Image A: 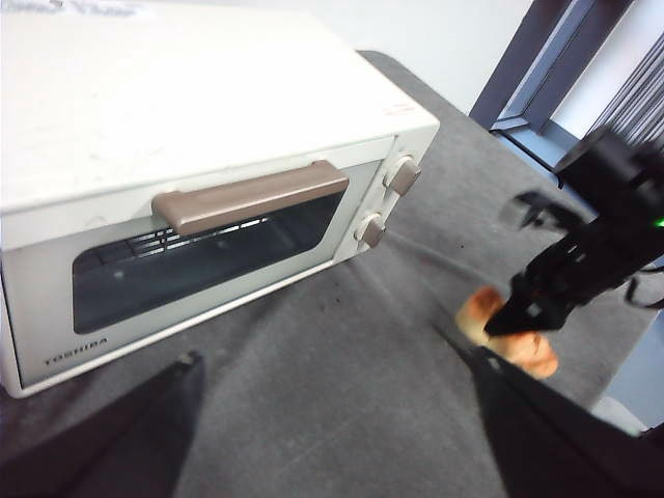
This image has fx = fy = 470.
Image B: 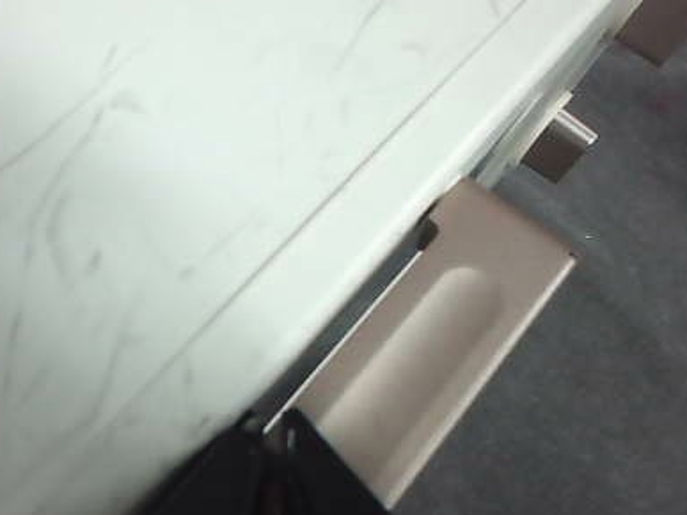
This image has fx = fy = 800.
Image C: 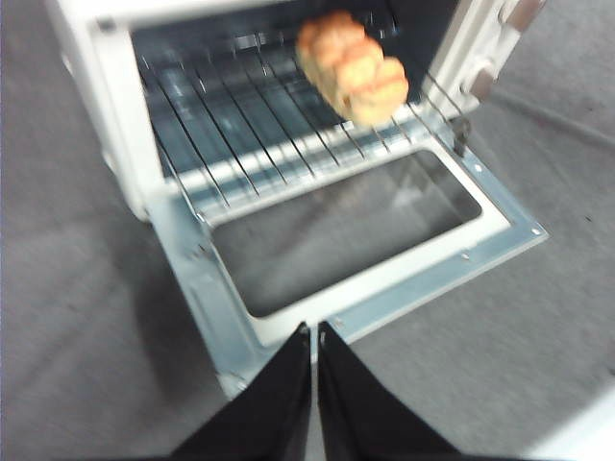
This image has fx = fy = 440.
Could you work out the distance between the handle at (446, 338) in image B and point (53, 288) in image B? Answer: Taking depth into account, the handle at (446, 338) in image B and point (53, 288) in image B are 6.6 cm apart.
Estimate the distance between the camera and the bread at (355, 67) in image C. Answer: The camera sees the bread at (355, 67) in image C at a depth of 33.3 cm.
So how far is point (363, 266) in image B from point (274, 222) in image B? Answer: Going straight from point (363, 266) in image B to point (274, 222) in image B covers 1.6 cm.
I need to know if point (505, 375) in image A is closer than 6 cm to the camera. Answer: No
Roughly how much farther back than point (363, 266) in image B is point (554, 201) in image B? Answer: Relative to the camera, point (554, 201) in image B is deeper than point (363, 266) in image B by 26.7 cm.
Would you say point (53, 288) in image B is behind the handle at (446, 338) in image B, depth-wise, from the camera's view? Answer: No
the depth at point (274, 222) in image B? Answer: The depth of point (274, 222) in image B is 12.7 cm.
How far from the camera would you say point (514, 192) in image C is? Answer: The camera depth at point (514, 192) in image C is 45.5 cm.
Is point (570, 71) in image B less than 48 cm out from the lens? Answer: Yes
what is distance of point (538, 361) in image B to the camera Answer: Point (538, 361) in image B lies at roughly 35.9 cm from the camera.
